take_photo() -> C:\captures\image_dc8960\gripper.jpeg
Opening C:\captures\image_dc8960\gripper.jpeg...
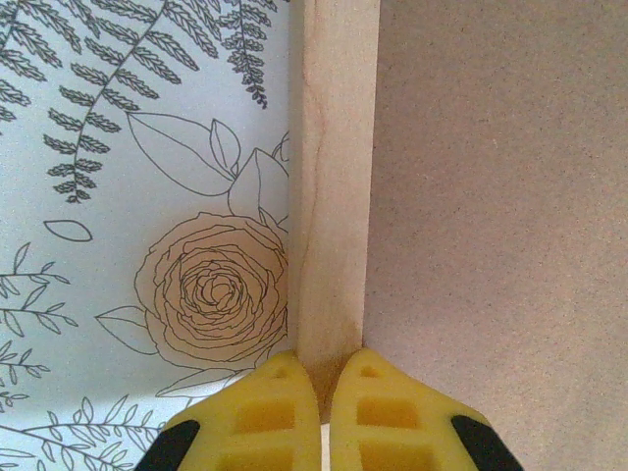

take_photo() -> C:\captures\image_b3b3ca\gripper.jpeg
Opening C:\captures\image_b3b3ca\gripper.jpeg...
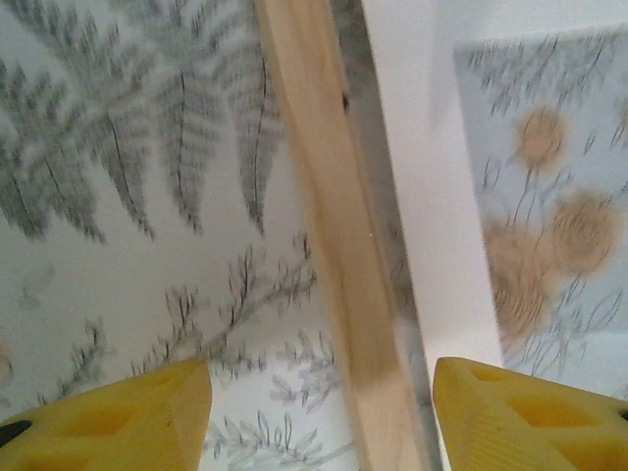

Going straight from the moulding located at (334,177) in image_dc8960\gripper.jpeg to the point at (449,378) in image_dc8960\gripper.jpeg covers 70 millimeters.
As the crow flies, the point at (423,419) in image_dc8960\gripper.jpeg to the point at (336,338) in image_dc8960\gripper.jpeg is 31 millimeters.
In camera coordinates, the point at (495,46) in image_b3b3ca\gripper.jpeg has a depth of 130 millimeters.
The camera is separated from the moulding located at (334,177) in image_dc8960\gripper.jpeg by 83 millimeters.
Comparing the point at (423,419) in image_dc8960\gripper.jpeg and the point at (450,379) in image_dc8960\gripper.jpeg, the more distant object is the point at (450,379) in image_dc8960\gripper.jpeg.
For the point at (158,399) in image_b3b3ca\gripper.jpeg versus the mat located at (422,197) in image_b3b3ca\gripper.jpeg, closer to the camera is the point at (158,399) in image_b3b3ca\gripper.jpeg.
